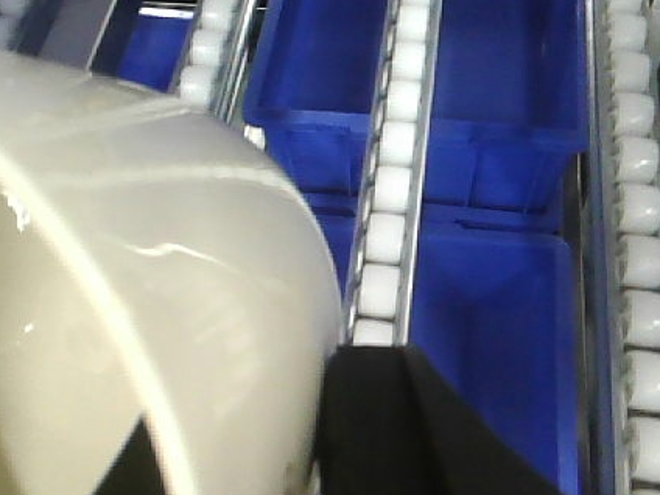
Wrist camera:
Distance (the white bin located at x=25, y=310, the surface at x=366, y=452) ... 9.1 cm
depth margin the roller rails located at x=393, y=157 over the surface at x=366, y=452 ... 41.5 cm
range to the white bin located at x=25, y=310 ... 15.4 cm
